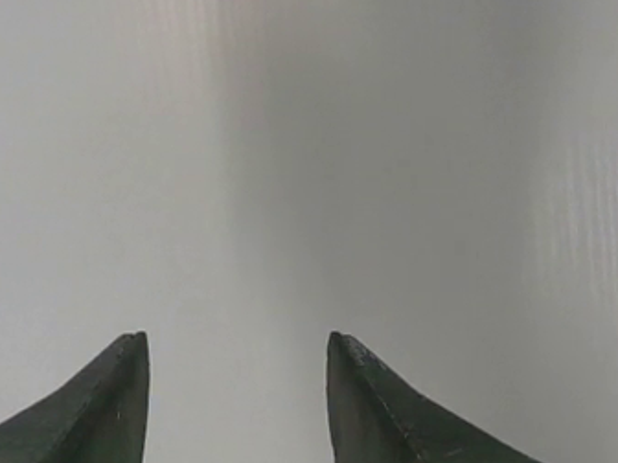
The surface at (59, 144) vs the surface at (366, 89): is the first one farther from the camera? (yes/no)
Yes

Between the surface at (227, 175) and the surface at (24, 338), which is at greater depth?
The surface at (24, 338)

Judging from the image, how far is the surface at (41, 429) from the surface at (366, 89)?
18.6 cm

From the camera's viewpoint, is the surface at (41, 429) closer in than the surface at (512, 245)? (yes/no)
Yes

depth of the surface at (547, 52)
22.8 cm

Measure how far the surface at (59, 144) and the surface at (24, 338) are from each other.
10.3 cm

